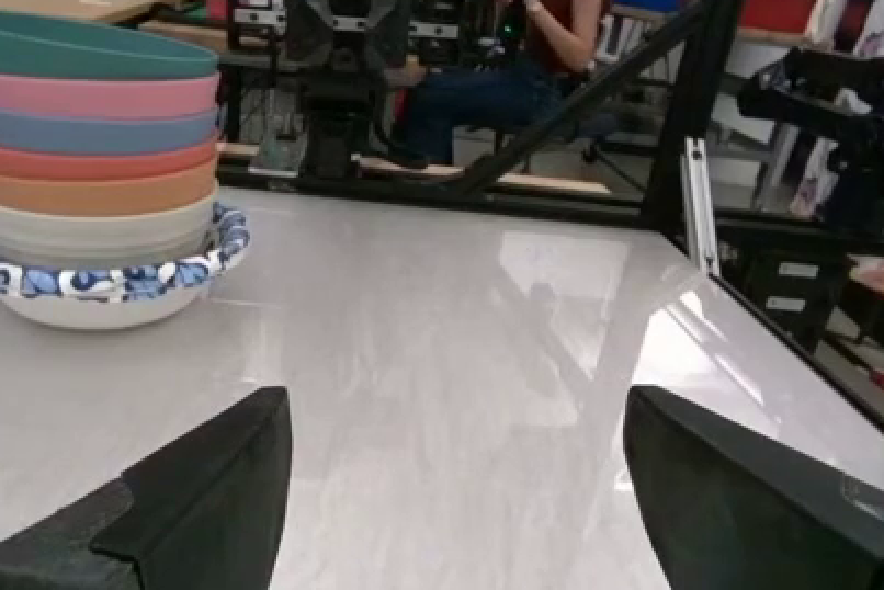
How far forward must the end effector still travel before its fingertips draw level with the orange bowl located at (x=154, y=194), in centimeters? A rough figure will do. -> about 32 cm
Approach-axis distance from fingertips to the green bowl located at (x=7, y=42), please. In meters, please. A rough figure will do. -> about 0.30 m
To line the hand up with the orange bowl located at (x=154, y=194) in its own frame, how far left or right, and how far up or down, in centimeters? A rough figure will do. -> 15 cm left; 3 cm down
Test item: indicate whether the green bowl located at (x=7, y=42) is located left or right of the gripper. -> left
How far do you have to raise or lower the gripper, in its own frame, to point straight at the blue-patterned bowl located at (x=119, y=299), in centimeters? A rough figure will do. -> 9 cm down
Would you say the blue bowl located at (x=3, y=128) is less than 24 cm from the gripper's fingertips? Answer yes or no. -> no
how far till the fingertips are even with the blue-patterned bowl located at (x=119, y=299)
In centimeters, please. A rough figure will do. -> about 30 cm
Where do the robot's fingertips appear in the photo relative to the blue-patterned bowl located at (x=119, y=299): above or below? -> below
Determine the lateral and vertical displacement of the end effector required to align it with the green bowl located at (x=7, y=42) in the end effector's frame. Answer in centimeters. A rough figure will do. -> 21 cm left; 6 cm up
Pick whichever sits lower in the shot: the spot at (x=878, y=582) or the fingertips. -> the spot at (x=878, y=582)
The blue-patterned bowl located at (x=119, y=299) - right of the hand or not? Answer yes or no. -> no
